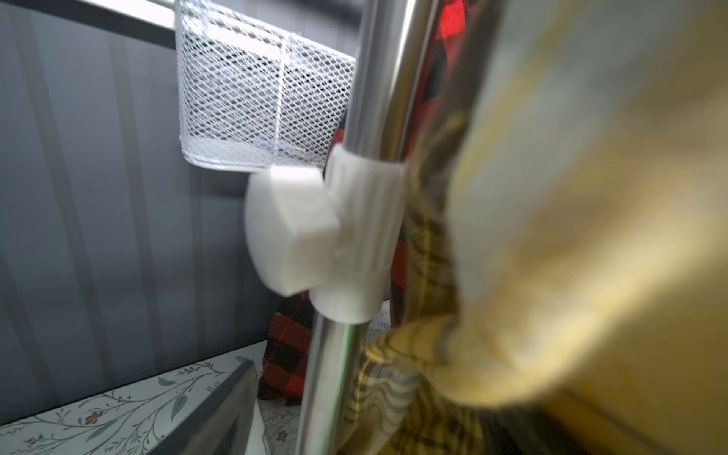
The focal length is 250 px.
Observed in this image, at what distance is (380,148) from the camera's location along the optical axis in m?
0.068

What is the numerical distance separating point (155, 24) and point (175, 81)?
49 mm

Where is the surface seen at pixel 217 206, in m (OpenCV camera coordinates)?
(-0.198, -0.026, 0.344)

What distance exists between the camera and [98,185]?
0.268 meters

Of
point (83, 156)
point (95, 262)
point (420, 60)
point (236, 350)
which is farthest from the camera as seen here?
point (236, 350)

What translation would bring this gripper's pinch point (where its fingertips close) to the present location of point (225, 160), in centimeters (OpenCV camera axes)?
(-11.9, -10.4, 12.3)

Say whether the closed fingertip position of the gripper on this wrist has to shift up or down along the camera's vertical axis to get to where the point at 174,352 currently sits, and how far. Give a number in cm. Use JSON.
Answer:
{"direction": "down", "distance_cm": 13.4}

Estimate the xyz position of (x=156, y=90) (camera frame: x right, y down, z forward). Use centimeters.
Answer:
(-21.4, -13.2, 26.2)

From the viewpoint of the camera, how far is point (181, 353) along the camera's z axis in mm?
408

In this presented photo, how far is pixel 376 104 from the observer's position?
0.065 metres

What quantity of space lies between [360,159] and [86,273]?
39.8cm

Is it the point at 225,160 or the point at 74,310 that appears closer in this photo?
the point at 225,160

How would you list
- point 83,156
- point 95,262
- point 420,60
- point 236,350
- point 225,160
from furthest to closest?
point 236,350, point 95,262, point 83,156, point 225,160, point 420,60

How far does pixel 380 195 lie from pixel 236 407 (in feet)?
0.251

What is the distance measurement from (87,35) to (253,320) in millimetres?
398

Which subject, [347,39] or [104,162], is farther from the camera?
[347,39]

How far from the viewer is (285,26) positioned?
297mm

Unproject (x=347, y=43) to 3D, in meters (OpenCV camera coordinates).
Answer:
(-0.021, -0.231, 0.341)

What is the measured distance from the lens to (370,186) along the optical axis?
6.8cm

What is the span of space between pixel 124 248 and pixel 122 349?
151mm

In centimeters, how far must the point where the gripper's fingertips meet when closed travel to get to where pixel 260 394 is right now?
38.9

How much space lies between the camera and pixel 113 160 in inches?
10.51

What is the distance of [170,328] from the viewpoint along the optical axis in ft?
1.247

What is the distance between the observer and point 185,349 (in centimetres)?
40.9

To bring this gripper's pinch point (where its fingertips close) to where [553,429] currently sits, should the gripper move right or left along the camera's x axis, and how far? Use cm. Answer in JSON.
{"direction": "right", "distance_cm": 4.6}

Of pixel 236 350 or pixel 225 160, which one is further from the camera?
pixel 236 350

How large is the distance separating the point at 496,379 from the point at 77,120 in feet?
1.234
